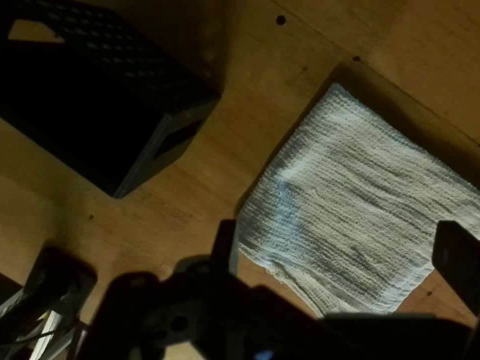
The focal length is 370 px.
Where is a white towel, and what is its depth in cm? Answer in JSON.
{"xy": [354, 194], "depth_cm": 36.9}
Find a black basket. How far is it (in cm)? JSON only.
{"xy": [40, 83], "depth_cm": 30.1}
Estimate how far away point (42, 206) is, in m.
0.437
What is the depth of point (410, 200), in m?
0.365
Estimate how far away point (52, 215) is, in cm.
43.9
